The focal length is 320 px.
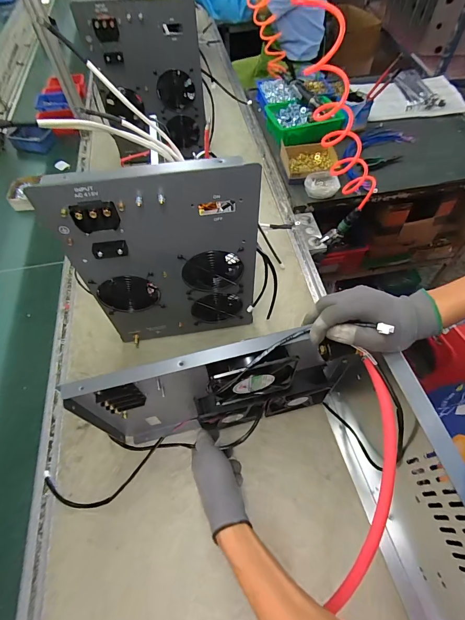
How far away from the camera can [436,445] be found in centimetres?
35.5

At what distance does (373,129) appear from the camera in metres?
1.20

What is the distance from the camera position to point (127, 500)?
0.58 m

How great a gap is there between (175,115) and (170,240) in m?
0.72

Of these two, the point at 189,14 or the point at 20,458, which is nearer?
the point at 20,458

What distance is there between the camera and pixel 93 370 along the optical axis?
0.73 meters

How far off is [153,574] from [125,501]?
122 millimetres

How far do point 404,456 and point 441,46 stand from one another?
2642 mm

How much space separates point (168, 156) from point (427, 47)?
2388mm

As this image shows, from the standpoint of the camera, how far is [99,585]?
52.4cm

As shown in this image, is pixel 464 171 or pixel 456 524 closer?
pixel 456 524

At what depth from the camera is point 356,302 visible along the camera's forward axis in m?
0.40

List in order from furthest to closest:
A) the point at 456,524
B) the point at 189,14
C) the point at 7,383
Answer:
the point at 189,14
the point at 7,383
the point at 456,524

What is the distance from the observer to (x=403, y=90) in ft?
4.31

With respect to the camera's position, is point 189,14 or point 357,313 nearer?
point 357,313

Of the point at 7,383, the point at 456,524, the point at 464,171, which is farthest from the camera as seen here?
the point at 464,171

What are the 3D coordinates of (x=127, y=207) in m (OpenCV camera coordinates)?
(-0.148, -0.144, 0.449)

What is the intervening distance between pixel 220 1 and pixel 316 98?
0.63 meters

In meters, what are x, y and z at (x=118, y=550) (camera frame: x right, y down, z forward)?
(-0.195, 0.413, 0.549)

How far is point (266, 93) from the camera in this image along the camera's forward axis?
123.4 cm

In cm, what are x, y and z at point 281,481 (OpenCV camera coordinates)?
(9.2, 32.4, 60.5)

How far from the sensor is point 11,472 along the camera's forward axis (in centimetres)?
63.4

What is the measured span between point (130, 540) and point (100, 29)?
45.61 inches
